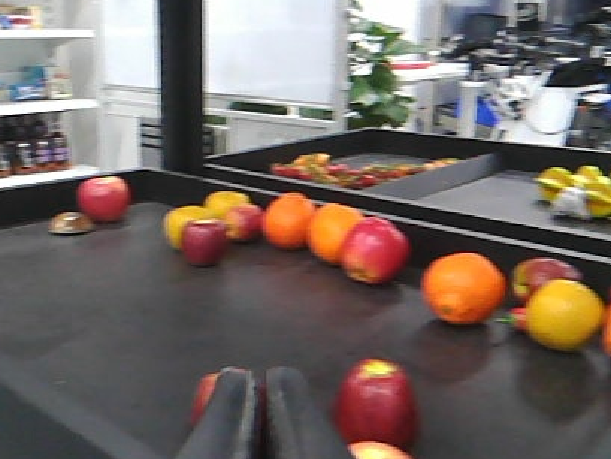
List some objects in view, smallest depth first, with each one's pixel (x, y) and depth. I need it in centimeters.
red apple: [375, 399], 60.0 cm
yellow fruit: [562, 314], 81.4 cm
orange fruit: [463, 287], 88.8 cm
red apple: [532, 274], 93.5 cm
red apple: [374, 251], 103.6 cm
red apple: [203, 241], 113.1 cm
orange fruit: [330, 225], 113.2 cm
orange fruit: [286, 220], 121.0 cm
yellow fruit: [175, 222], 121.6 cm
red apple: [242, 223], 125.6 cm
yellow fruit: [217, 204], 132.2 cm
red apple: [103, 199], 137.6 cm

